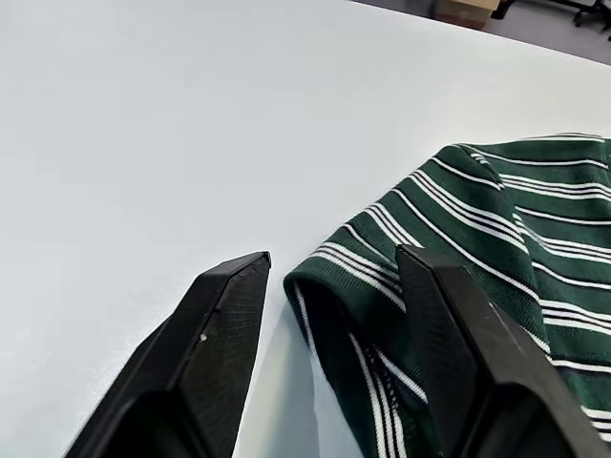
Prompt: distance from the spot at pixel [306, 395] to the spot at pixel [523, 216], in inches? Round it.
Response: Estimated: 5 in.

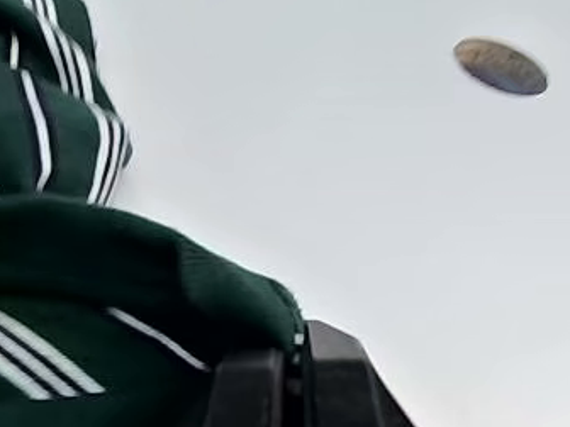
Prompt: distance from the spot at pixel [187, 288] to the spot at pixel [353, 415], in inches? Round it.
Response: Estimated: 2 in.

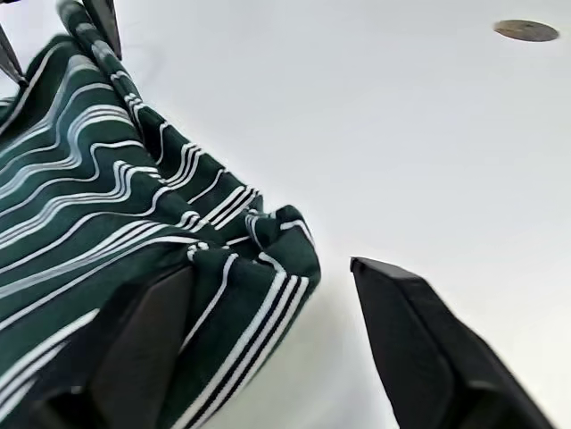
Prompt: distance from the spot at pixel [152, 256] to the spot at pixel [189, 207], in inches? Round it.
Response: Estimated: 2 in.

